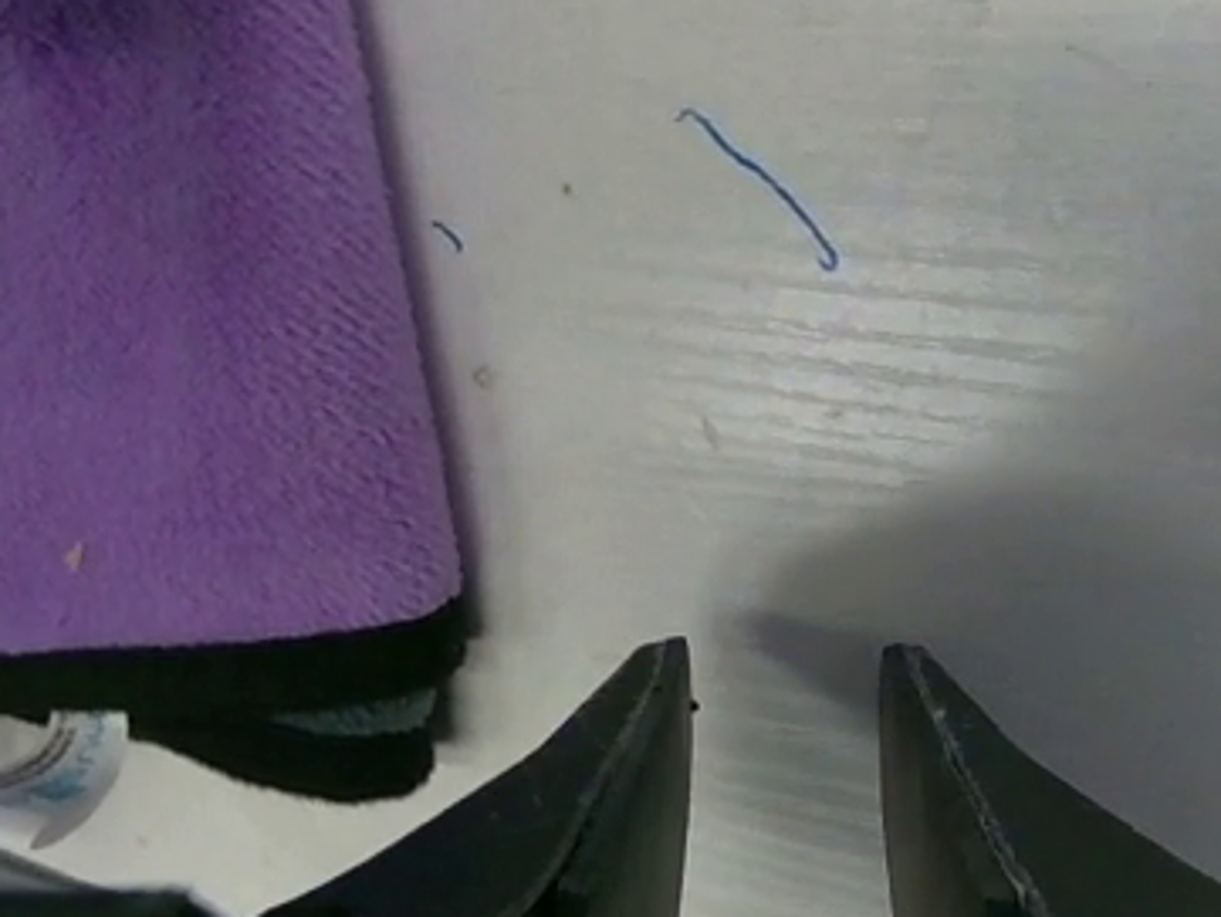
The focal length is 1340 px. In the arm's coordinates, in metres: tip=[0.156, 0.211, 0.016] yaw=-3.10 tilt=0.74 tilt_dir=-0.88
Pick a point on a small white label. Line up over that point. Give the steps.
Small white label: at (28, 803)
Going straight down, the gripper lands at: (819, 651)
Gap right in the picture ~ -0.110 m
Gap up in the picture ~ -0.034 m
Picture right, in the arm's axes = (cos(yaw), sin(yaw)) = (cos(-3.10), sin(-3.10)) = (-0.999, -0.042)
Picture up, in the arm's axes = (-sin(yaw), cos(yaw)) = (0.042, -0.999)
Move = gap right * picture right + gap up * picture up = -0.110 * (-0.999, -0.042) + (-0.034) * (0.042, -0.999) = (0.108, 0.039) m
Goal = tip + move = (0.156, 0.211) + (0.108, 0.039) = (0.264, 0.250) m
Length of the move = sqrt(0.108**2 + 0.039**2) = 0.115 m
Already lined up (within 0.02 m)? 0.115 >= 0.02, so no
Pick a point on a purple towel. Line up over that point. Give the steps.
Purple towel: at (65, 245)
Going straight down, the gripper lands at: (819, 651)
Gap right in the picture ~ -0.104 m
Gap up in the picture ~ 0.043 m
Picture right, in the arm's axes = (cos(yaw), sin(yaw)) = (cos(-3.10), sin(-3.10)) = (-0.999, -0.042)
Picture up, in the arm's axes = (-sin(yaw), cos(yaw)) = (0.042, -0.999)
Move = gap right * picture right + gap up * picture up = -0.104 * (-0.999, -0.042) + 0.043 * (0.042, -0.999) = (0.106, -0.039) m
Goal = tip + move = (0.156, 0.211) + (0.106, -0.039) = (0.262, 0.172) m
Length of the move = sqrt(0.106**2 + (-0.039)**2) = 0.113 m
Already lined up (within 0.02 m)? 0.113 >= 0.02, so no
